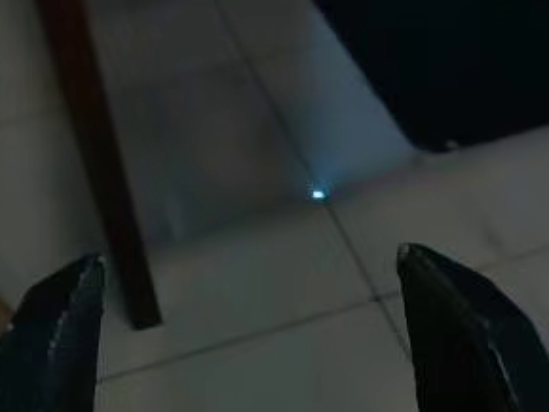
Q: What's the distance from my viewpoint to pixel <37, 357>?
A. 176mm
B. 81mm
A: B.
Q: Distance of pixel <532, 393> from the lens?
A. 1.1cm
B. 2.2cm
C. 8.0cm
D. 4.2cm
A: C.
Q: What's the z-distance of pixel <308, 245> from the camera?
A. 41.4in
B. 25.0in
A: A.
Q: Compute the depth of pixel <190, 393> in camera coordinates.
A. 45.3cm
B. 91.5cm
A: B.
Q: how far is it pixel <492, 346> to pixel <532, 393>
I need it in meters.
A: 0.007m
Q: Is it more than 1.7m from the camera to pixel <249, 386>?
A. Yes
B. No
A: B.
